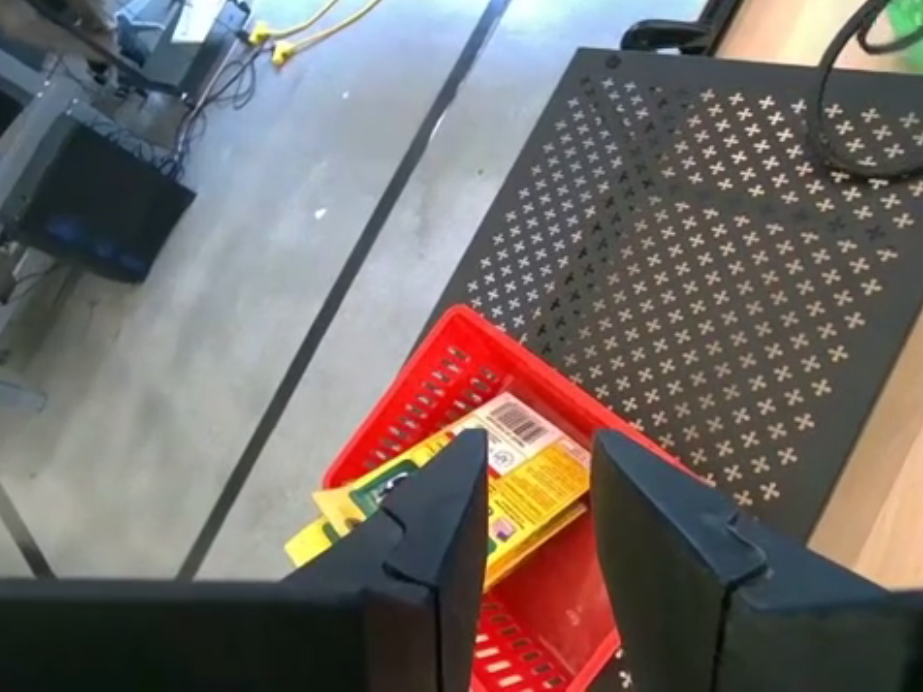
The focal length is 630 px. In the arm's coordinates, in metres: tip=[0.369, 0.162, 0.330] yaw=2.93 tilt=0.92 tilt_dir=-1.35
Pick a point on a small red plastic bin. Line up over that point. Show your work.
Small red plastic bin: pixel (547, 640)
Spot straight below the gripper: (726, 571)
Offset right in the picture ≈ -0.085 m
Offset up in the picture ≈ -0.024 m
Picture right, in the arm's axes = (cos(yaw), sin(yaw)) = (cos(2.93), sin(2.93)) = (-0.978, 0.210)
Picture up, in the arm's axes = (-sin(yaw), cos(yaw)) = (-0.210, -0.978)
Move = offset right · picture right + offset up · picture up = -0.085 · (-0.978, 0.210) + (-0.024) · (-0.210, -0.978) = (0.088, 0.006) m
Target = tip + move = (0.369, 0.162) + (0.088, 0.006) = (0.457, 0.168) m
Length of the move = √(0.088² + 0.006²) = 0.088 m
Lined up before moving (within 0.02 m)? 0.088 ≥ 0.02, so no
